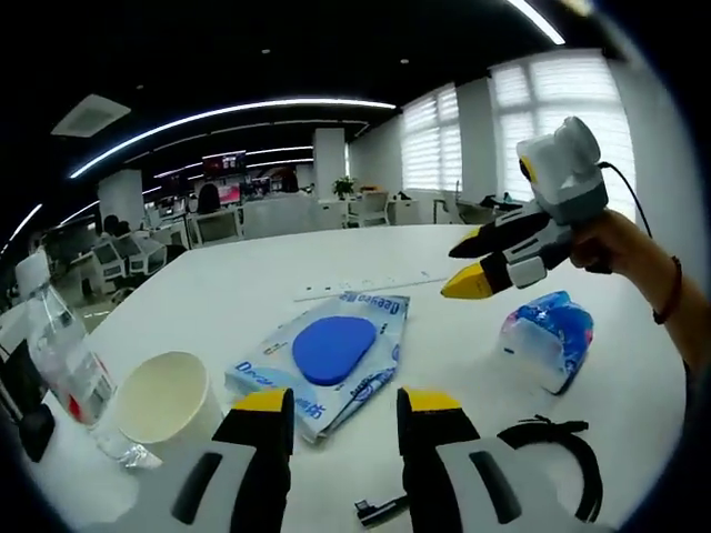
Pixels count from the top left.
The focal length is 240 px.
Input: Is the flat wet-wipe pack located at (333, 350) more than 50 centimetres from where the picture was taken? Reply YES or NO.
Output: NO
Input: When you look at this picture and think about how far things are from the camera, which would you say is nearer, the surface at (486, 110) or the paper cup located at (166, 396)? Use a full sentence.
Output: The nearer to the camera, of the surface at (486, 110) and the paper cup located at (166, 396), is the paper cup located at (166, 396).
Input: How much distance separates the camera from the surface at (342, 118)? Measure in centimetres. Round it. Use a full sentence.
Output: From the lens, the surface at (342, 118) is about 472 centimetres away.
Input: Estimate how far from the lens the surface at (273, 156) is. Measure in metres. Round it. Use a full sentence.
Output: Looking through the camera, the surface at (273, 156) is about 5.23 metres away.
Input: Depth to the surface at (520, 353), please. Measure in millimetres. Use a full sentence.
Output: The distance between the lens and the surface at (520, 353) is 198 millimetres.
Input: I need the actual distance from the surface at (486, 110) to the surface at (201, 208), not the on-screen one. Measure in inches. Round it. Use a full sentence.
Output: The real-world distance between the surface at (486, 110) and the surface at (201, 208) is approximately 136 inches.
